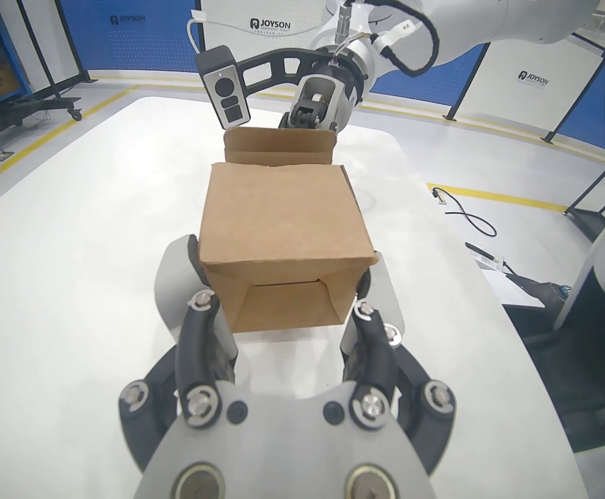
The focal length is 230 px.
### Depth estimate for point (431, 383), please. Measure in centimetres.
Depth: 7.1 centimetres.

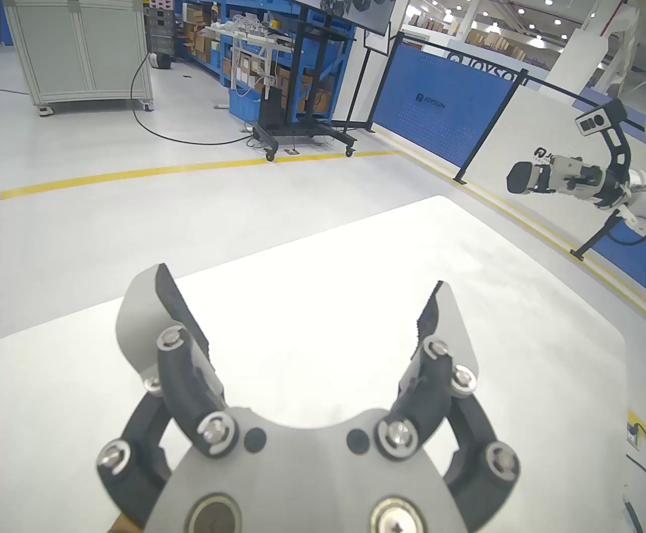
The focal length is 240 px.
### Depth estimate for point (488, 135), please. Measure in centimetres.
Depth: 250.0 centimetres.

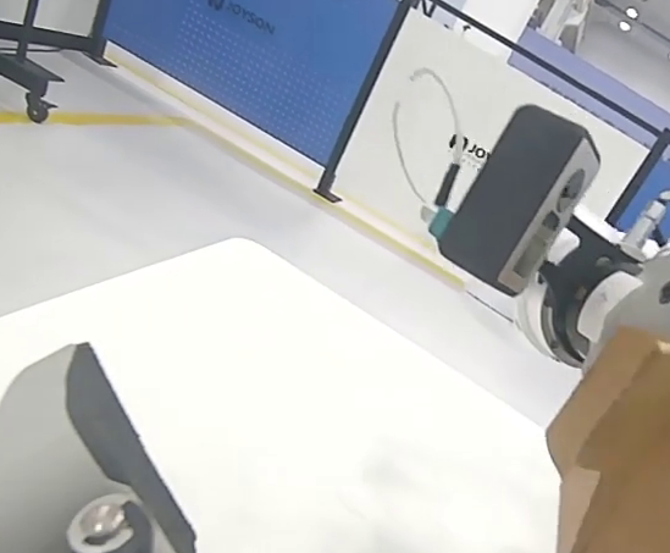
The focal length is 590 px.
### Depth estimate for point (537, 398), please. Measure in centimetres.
Depth: 239.4 centimetres.

